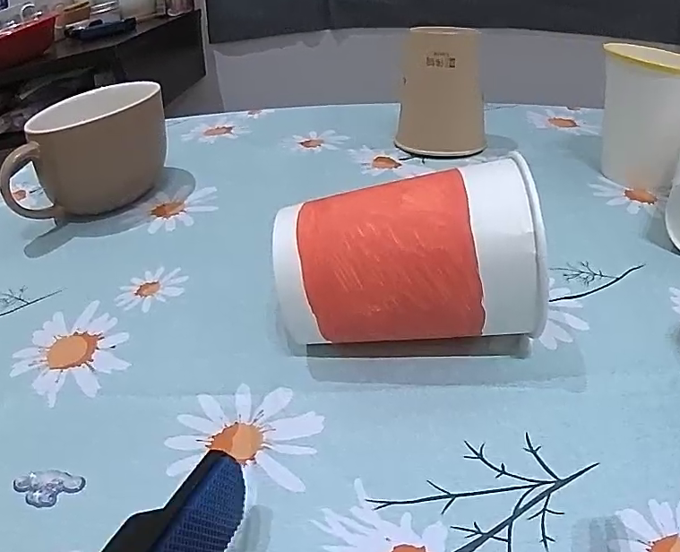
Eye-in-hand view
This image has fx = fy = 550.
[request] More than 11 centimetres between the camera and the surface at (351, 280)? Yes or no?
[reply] yes
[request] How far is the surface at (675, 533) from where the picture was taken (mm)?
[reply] around 128 millimetres
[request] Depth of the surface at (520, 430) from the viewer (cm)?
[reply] around 17.2 centimetres
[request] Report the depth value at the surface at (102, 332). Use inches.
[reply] around 9.4 inches
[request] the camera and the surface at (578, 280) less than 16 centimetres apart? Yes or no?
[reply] no
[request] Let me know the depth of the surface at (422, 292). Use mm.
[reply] around 180 millimetres
